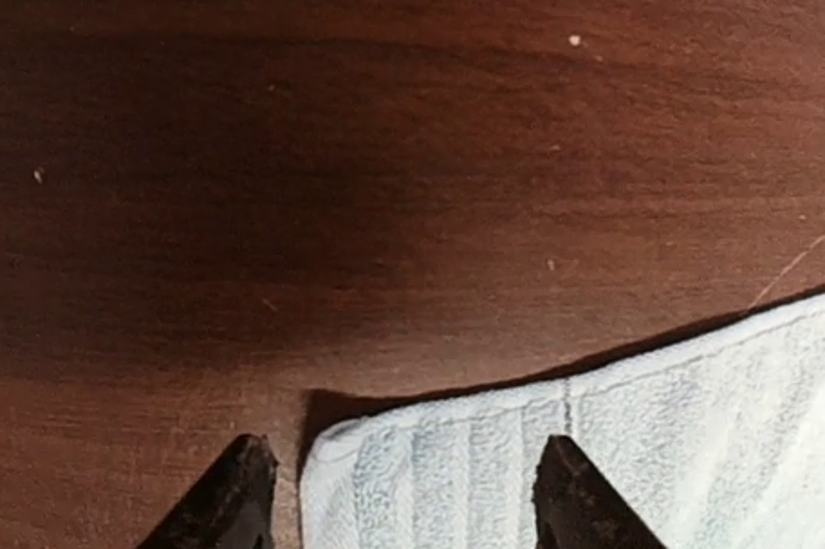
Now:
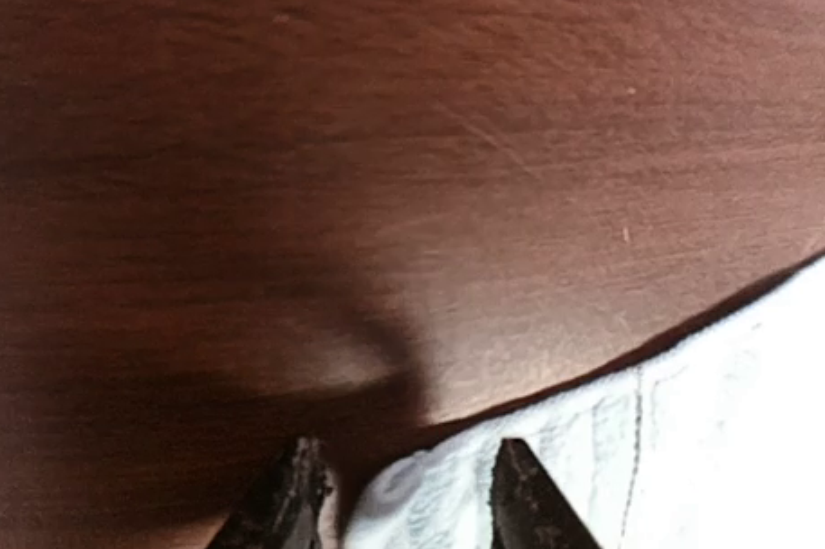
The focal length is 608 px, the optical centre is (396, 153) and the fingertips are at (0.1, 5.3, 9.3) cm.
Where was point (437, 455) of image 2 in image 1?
[377, 422]
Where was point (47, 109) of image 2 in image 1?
[113, 139]
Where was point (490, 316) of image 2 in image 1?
[424, 318]
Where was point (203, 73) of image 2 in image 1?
[217, 122]
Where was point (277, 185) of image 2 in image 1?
[260, 200]
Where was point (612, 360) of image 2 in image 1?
[544, 370]
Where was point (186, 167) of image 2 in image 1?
[200, 183]
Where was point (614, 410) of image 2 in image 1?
[542, 413]
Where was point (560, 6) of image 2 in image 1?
[489, 80]
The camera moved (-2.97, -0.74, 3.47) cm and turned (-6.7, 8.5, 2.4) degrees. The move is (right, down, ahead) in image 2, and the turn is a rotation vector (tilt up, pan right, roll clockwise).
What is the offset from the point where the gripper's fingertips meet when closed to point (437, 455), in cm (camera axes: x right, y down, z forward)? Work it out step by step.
Same point in image 1: (377, 422)
Lens distortion: noticeable, but triangulation still works here
With the camera's turn undone = (377, 422) rotated by (6.7, -8.5, -2.4) degrees = (298, 346)
Shift in x = 298 - 437 = -139 px
Pixels from centre = 298 - 396 = -98 px
Depth = (focal length · move right - pixels from centre · move ahead) / shift = (608 · (-2.97) - (-98) · 3.47) / (-139) = (-1805.76 - (-340.06)) / (-139) = -1465.7 / (-139) = 10.5 cm
Right of the camera ≈ 0.8 cm
Down from the camera ≈ 5.6 cm
From the fingertips = (right, down, depth) - fingertips = (0.8, 5.6, 10.5) - (0.1, 5.3, 9.3) = (0.7, 0.3, 1.2) cm
Would the fingertips close on that exact spot? maybe
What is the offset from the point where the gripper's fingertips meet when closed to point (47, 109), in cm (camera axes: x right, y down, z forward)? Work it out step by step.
Same point in image 1: (113, 139)
Lens distortion: too large to triangulate
Depth by eye ≈ 7.6 cm
Right of the camera ≈ -4.9 cm
Down from the camera ≈ -0.6 cm
From the fingertips = (right, down, depth) - fingertips = (-4.9, -0.6, 7.6) - (0.1, 5.3, 9.3) = (-5.0, -5.9, -1.7) cm
Would the fingertips close on that exact spot? no
